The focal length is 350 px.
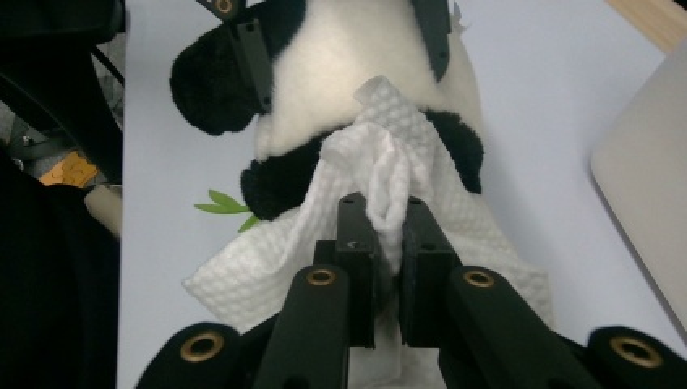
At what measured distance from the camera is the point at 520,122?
30.3 centimetres

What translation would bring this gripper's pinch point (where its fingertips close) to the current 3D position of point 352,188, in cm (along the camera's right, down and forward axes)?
(-0.6, -0.8, 0.4)

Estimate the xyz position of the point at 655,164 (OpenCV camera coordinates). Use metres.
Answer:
(0.187, -0.018, 0.210)

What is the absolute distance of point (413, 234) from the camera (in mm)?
82

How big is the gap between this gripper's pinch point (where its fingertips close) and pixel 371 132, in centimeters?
2.8

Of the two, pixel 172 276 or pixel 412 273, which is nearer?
pixel 412 273

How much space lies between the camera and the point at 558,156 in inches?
11.20

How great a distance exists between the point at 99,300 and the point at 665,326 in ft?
1.437

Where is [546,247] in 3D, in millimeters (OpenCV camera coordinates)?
(146, 38, 250)

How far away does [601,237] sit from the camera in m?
0.250

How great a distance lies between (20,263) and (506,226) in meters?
0.398

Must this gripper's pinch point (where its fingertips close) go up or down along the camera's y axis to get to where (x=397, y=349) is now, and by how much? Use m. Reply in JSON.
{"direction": "down", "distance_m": 0.034}

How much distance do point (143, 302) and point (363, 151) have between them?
0.729ft

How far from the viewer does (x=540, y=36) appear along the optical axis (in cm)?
35.2

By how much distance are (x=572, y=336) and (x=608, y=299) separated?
1.46 inches

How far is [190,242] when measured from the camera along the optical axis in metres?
0.273

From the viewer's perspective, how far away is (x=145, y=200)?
0.961 ft

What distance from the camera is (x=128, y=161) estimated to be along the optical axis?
1.025 ft

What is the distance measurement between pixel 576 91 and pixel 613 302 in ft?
0.616

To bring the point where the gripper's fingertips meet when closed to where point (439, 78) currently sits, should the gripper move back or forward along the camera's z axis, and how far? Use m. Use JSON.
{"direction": "forward", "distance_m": 0.038}

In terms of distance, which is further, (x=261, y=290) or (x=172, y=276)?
(x=172, y=276)

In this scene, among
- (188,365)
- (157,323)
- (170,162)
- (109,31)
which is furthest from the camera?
(109,31)

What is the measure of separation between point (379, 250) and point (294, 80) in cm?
8.1

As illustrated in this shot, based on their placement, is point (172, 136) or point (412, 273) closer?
point (412, 273)

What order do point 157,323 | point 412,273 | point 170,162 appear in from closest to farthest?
point 412,273, point 157,323, point 170,162

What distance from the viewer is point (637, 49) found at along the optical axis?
0.336 meters

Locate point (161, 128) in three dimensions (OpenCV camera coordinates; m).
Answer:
(-0.171, -0.061, 0.329)
